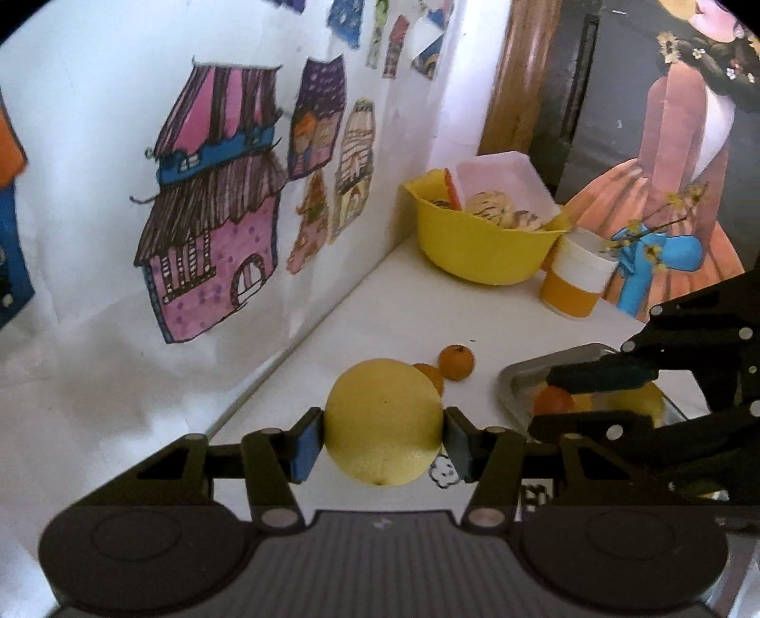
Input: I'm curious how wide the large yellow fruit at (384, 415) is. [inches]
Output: About 2 in
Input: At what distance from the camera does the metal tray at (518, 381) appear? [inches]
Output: About 11 in
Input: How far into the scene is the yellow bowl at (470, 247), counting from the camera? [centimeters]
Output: About 37 cm
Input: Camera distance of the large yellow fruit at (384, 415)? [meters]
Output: About 0.13 m
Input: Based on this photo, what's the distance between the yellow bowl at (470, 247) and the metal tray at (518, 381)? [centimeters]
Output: About 16 cm
